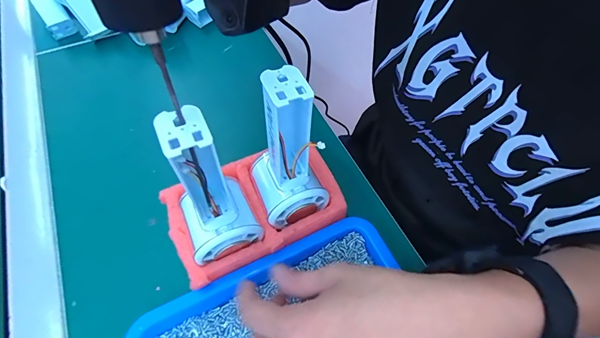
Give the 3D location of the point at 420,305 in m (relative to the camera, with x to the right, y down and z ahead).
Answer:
(0.066, 0.074, 0.176)

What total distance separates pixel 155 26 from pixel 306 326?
161 millimetres

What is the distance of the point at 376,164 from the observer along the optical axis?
1.358 ft

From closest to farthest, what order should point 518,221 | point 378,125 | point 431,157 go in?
1. point 518,221
2. point 431,157
3. point 378,125

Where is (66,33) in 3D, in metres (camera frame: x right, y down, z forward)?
(-0.328, -0.192, 0.488)

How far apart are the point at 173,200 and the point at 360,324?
7.70 inches

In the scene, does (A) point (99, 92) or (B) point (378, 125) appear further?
(A) point (99, 92)

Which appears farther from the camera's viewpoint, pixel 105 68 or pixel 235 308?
pixel 105 68

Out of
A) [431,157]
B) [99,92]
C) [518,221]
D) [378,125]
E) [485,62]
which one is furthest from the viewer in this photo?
[99,92]

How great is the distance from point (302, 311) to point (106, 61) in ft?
1.53

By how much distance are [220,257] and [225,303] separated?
0.04 metres

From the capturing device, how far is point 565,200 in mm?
230

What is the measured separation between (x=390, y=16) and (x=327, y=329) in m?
0.25

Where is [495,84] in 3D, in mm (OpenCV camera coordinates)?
(145, -62, 234)

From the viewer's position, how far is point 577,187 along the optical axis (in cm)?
21.6

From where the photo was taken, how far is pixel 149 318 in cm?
26.3

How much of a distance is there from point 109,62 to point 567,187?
0.55 m

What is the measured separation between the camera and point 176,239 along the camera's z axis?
278 mm

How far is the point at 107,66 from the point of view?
48.4cm

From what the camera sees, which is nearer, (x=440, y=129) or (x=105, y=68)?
(x=440, y=129)

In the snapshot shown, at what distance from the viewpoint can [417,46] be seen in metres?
0.27

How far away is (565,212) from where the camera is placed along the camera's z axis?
23.2cm

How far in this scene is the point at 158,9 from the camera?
13.4cm
